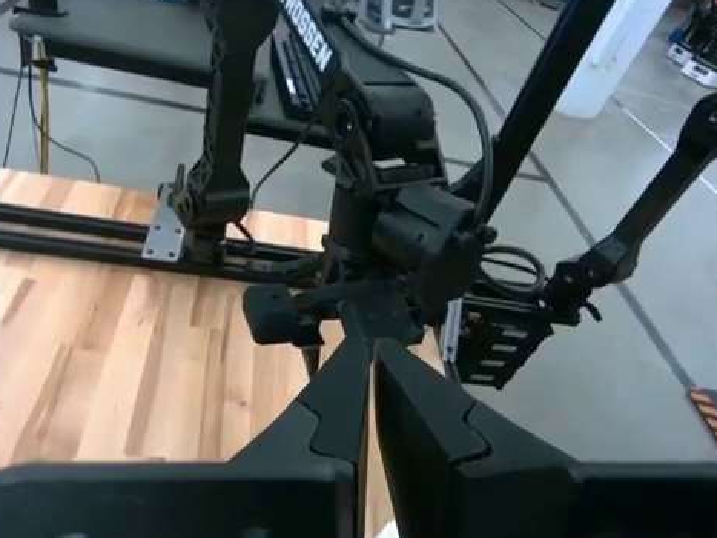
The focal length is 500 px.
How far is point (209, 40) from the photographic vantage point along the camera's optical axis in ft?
3.328

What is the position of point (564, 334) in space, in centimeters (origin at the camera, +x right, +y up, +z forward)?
(92.0, -29.4, 229.2)

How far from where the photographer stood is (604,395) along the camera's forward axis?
6.793 feet

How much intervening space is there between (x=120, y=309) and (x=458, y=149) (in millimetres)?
2874

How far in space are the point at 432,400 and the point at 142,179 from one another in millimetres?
2394

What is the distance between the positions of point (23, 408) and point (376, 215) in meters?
0.472

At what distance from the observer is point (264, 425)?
62.1cm

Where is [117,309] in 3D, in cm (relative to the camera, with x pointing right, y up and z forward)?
(-34.0, -5.7, 67.7)

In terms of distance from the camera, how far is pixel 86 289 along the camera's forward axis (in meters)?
0.684

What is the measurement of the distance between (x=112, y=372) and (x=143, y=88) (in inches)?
105.43

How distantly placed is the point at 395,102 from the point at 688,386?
246.5 cm

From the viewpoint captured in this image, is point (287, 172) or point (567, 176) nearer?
point (287, 172)

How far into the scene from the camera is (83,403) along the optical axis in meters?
0.567

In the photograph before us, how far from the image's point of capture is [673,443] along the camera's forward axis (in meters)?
1.983

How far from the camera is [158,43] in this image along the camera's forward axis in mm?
930

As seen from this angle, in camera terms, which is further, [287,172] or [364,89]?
[287,172]

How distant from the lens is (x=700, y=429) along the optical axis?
2078 millimetres

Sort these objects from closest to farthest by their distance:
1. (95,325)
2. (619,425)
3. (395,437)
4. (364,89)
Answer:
(395,437) → (364,89) → (95,325) → (619,425)

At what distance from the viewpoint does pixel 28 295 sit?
64.6cm

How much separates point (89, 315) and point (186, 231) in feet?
0.623

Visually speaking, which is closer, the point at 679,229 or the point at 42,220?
the point at 42,220

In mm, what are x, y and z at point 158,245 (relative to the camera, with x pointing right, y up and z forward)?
(-305, 36, 740)

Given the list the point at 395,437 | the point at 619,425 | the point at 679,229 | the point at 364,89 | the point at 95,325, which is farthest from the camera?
the point at 679,229
